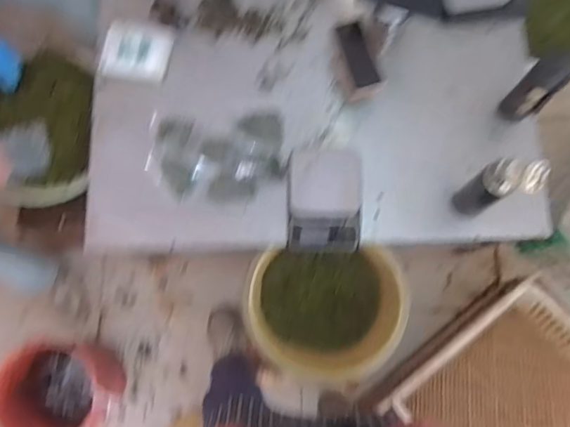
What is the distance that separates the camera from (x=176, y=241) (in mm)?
1052

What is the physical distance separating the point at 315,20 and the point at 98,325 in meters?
1.126

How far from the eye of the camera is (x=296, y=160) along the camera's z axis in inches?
40.53

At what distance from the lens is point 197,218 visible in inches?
41.87

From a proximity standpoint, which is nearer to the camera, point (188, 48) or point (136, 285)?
point (188, 48)

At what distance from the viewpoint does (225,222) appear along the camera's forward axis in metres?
1.067

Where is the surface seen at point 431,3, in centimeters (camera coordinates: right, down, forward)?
(34.9, -49.8, 112.7)

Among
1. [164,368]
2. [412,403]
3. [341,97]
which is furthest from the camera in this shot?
[164,368]

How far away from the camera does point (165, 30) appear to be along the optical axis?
1.140 m

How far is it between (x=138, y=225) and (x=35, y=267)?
58.0cm

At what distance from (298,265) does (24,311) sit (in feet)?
2.891

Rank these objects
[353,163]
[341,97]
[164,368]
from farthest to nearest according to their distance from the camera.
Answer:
1. [164,368]
2. [341,97]
3. [353,163]

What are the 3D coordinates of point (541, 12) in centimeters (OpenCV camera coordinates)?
(72.3, -56.7, 133.8)

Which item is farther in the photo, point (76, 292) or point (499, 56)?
point (76, 292)

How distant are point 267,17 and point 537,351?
1.110m

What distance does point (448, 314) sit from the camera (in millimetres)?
1488

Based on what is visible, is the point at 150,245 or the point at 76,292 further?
the point at 76,292

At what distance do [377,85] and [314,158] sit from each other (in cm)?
20.5

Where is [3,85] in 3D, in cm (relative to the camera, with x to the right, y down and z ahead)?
(-68.6, -31.3, 115.9)

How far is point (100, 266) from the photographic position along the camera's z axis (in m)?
1.522

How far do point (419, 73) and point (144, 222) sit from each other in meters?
0.702

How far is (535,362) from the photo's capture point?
1.256 metres

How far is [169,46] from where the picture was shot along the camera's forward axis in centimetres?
113.5
